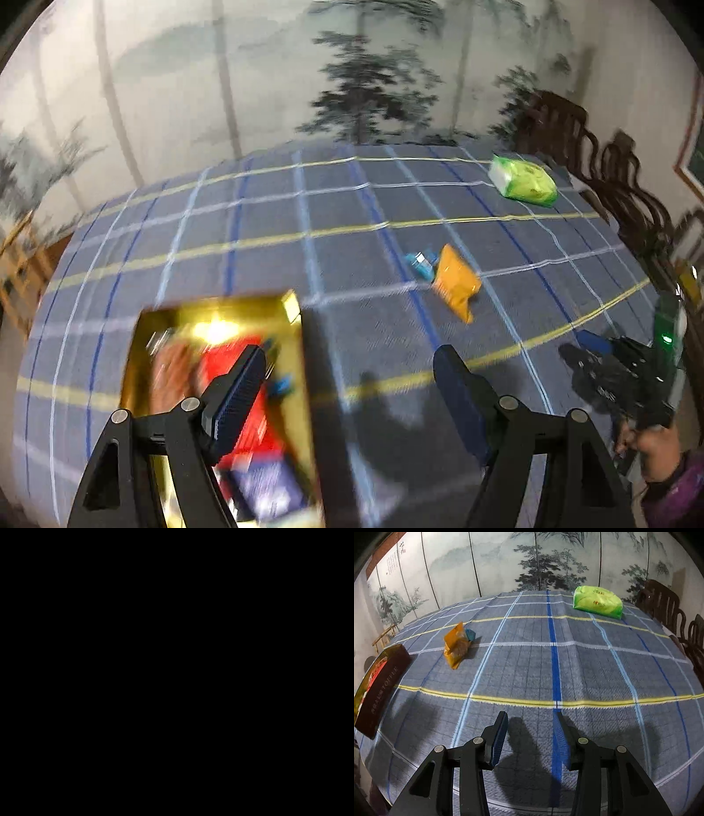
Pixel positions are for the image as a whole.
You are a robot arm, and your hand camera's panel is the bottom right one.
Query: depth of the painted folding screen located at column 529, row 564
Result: I'd say 0.705 m.
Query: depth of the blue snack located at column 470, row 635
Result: I'd say 0.235 m.
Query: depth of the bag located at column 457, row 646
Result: I'd say 0.194 m.
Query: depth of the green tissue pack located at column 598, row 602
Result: I'd say 0.263 m.
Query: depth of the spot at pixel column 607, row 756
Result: I'd say 0.064 m.
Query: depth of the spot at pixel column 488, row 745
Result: I'd say 0.072 m.
